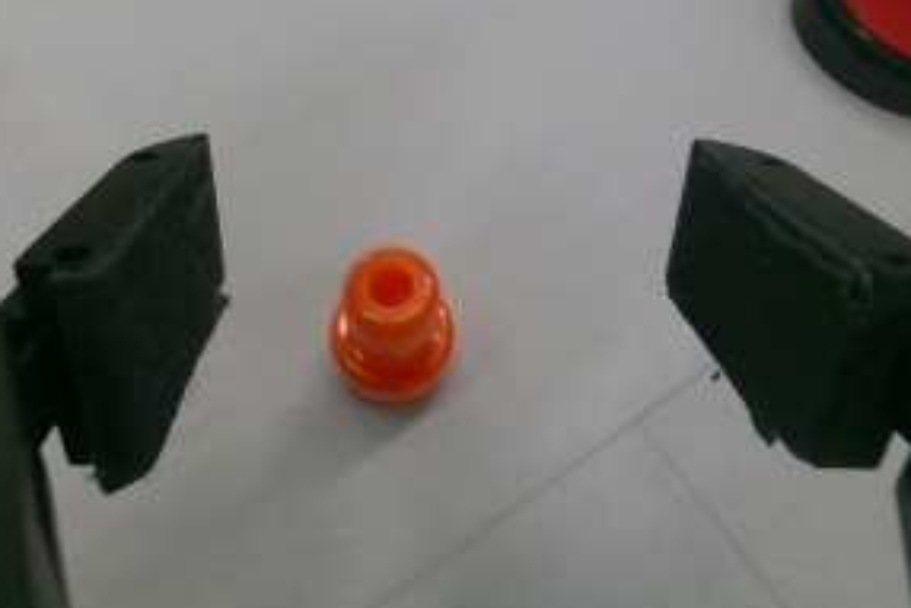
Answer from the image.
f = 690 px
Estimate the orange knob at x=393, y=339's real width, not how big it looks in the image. 0.024 m
